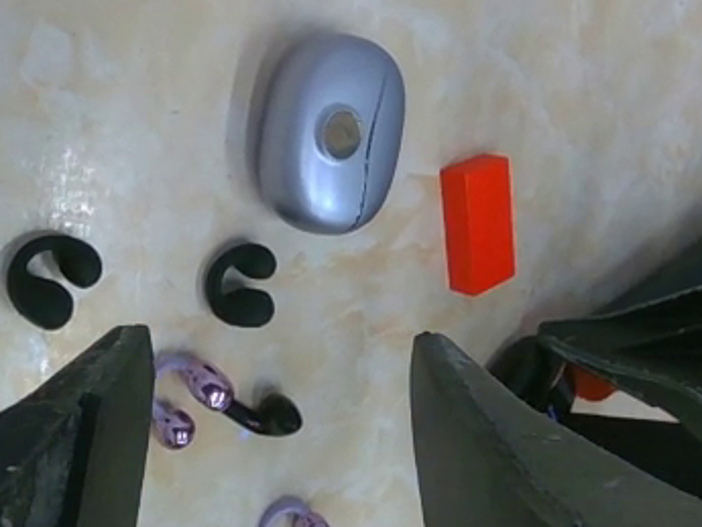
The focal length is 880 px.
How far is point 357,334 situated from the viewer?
1.077 feet

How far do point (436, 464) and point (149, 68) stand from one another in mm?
171

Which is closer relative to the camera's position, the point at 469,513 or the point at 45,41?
the point at 469,513

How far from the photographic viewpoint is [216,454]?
0.970 feet

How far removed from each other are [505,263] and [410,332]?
0.157 ft

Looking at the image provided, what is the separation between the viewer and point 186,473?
288mm

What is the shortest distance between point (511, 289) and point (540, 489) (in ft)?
1.000

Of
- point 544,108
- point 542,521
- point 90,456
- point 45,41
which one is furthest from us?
point 544,108

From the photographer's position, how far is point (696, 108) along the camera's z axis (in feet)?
1.505

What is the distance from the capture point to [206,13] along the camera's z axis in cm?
26.0

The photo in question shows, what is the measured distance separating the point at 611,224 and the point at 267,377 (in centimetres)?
20.3

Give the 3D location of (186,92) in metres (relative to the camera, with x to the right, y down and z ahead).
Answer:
(-0.050, -0.052, 0.261)

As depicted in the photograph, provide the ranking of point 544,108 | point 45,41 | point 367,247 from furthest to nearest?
point 544,108, point 367,247, point 45,41

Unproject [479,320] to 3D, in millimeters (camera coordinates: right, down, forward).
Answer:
(53, 24, 375)

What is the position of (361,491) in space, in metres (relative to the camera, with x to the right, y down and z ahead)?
(0.003, 0.089, 0.348)

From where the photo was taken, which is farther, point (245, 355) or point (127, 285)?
point (245, 355)

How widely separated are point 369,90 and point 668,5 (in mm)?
220

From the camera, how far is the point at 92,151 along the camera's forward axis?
0.244m

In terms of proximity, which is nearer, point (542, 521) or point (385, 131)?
point (542, 521)

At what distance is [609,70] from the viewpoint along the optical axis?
15.83 inches

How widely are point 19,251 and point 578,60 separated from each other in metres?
0.256

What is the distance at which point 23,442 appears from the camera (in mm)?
91

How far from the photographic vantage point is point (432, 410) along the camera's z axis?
4.91 inches
